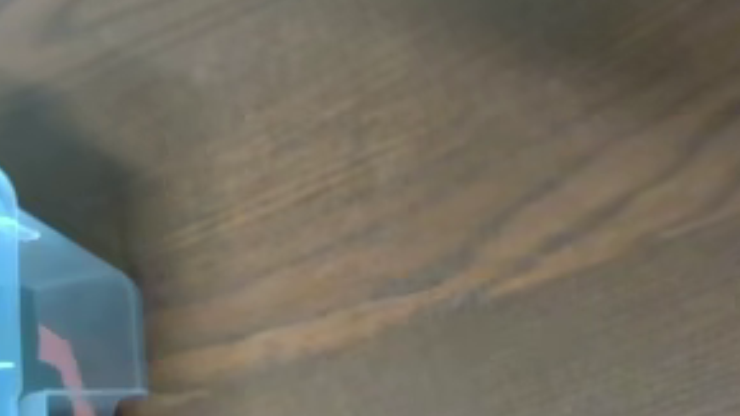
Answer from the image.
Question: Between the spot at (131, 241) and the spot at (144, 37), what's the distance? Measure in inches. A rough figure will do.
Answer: 5

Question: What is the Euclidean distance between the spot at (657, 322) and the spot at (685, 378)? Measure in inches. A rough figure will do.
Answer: 1

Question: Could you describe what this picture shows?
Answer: A blurry close view of a brown, wood-grained surface, with part of a translucent bluish plastic object with something pinkish-red showing in it at the lower left.

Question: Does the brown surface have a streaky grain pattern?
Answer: Yes, it does.

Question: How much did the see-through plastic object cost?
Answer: Can't tell from the photo.

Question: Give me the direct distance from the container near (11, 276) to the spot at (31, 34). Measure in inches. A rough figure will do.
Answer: 10

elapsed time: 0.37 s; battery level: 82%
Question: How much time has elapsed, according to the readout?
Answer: The elapsed time is 0.37 s.

